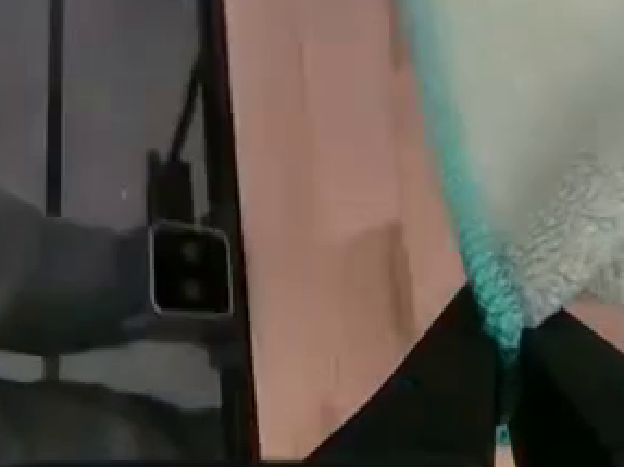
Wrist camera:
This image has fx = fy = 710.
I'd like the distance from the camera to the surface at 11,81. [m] The surface at 11,81 sits about 2.350 m away.
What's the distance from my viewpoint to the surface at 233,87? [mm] Its depth is about 391 mm.
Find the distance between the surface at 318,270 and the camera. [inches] It's 13.1 in away.
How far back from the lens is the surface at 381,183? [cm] Roughly 31.6 cm from the viewpoint.
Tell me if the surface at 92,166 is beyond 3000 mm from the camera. Nope.
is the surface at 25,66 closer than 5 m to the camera Yep.
